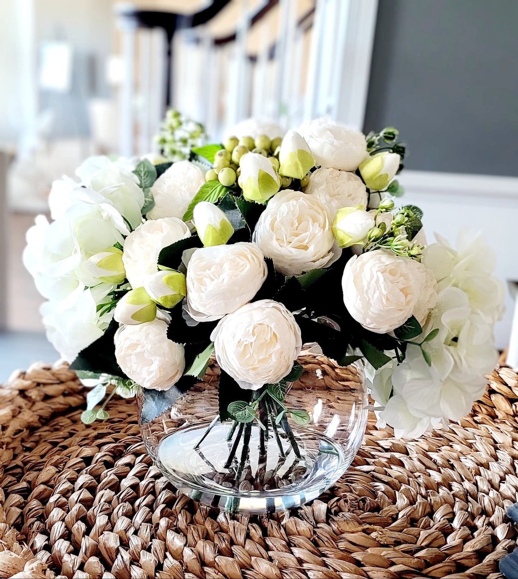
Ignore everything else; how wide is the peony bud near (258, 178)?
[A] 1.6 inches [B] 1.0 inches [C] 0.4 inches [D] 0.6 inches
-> B
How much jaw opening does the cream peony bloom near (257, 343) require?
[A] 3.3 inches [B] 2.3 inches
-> B
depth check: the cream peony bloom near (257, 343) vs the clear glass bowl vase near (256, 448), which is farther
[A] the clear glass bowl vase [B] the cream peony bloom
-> A
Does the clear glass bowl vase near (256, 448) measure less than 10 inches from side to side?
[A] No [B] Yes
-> B
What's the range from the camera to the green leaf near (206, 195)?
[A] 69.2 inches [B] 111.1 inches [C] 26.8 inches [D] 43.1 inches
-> C
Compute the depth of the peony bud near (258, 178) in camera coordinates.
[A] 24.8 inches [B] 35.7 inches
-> A
